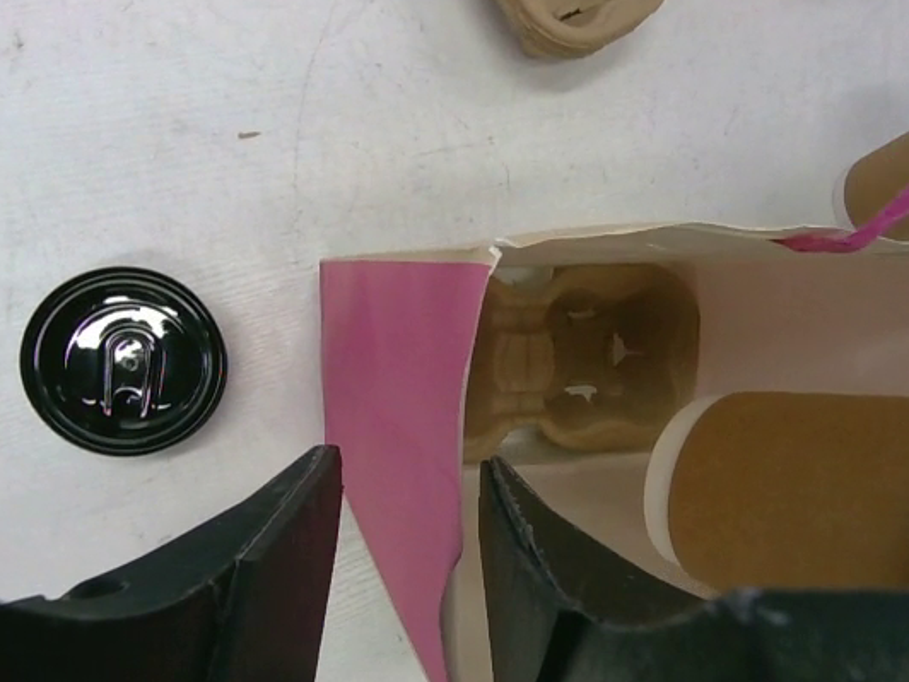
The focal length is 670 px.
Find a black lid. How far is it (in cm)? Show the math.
Location: (120, 351)
Edge pixels: (123, 269), (123, 455)
Span in the image = 455 - 269 = 186 px
Physical span ≈ 8.9 cm
Depth = focal length · physical span / span in the image = 670 · 8.9 / 186 = 32.1 cm
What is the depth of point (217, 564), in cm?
8.3
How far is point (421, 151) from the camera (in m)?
0.407
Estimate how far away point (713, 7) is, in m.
0.465
